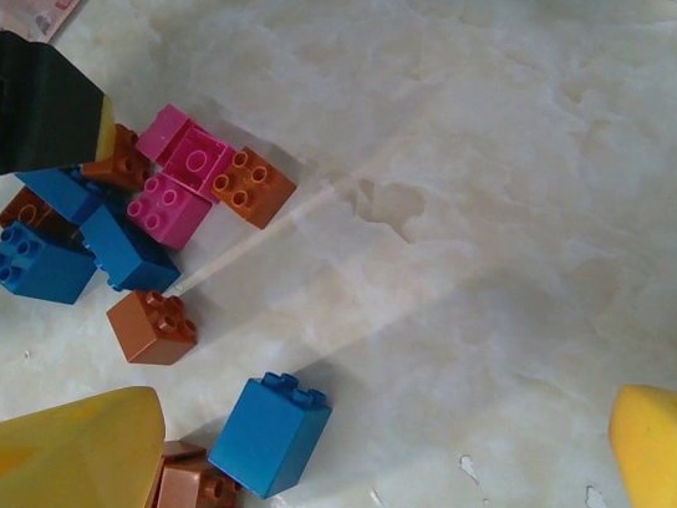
If this image had been mistakenly mirrored left-to-right, on which side of the blue lego at (269, 436) would the orange-brown brick at (153, 330) appear, left or right?

right

Would moving the magenta pink lego at (167, 209) leftward in the camera view bring it horizontally closer to the blue lego at (269, 436)?

no

Reading the image from its top edge downward, does the magenta pink lego at (167, 209) come after the orange-brown brick at (153, 330)?

no

With the gripper at the image centre, which of its sides is less likely to bump the blue brick at (137, 264), left or right?

right

Measuring sideways from the magenta pink lego at (167, 209), which edge of the frame, left or right, could a ruler reach in the shortest distance?

left

